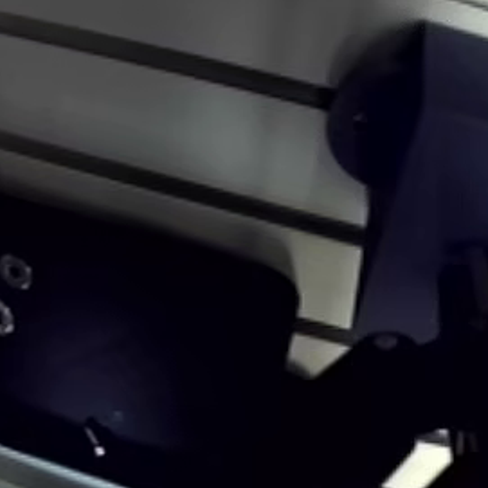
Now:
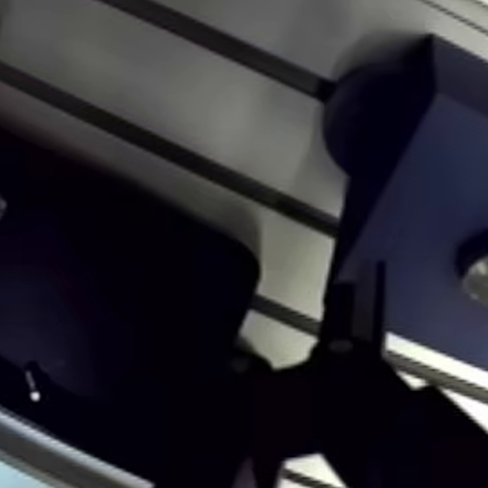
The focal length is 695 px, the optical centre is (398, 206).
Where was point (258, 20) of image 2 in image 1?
[242, 40]
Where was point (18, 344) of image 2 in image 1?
[73, 404]
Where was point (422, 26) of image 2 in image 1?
[413, 13]
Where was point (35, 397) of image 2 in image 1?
[99, 451]
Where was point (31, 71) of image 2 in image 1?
[28, 133]
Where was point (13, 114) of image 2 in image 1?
[20, 179]
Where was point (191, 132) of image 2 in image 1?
[199, 166]
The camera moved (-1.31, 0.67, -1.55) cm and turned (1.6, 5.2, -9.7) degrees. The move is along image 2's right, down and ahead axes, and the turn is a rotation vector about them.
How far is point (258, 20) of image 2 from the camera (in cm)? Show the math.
Same point in image 1: (242, 40)
Lens distortion: too large to triangulate
Depth ~ 23.7 cm
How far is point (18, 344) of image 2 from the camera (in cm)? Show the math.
Same point in image 1: (73, 404)
Lens distortion: too large to triangulate
Depth ~ 30.2 cm
